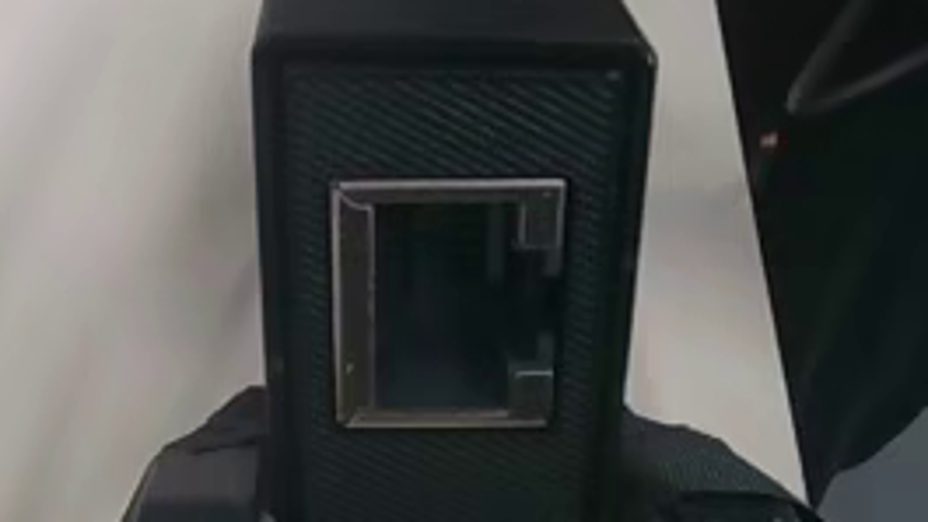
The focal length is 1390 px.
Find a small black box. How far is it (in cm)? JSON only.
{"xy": [456, 68], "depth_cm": 7.2}
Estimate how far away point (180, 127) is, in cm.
35.6
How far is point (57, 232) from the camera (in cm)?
30.7
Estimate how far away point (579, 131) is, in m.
0.073
